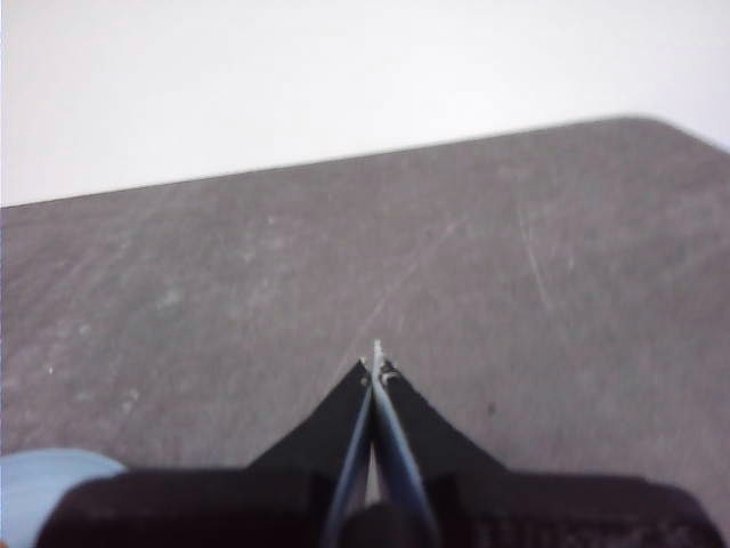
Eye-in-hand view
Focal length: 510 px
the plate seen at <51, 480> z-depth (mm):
293
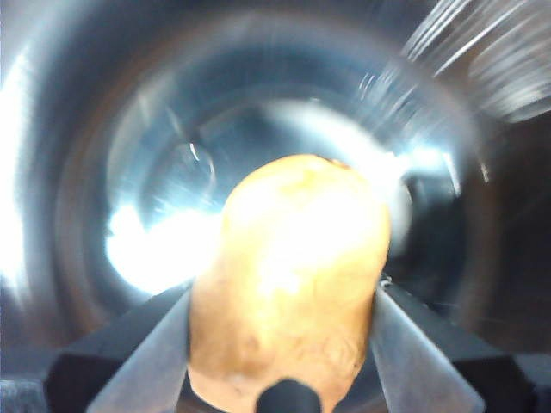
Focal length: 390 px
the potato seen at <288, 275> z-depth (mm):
96
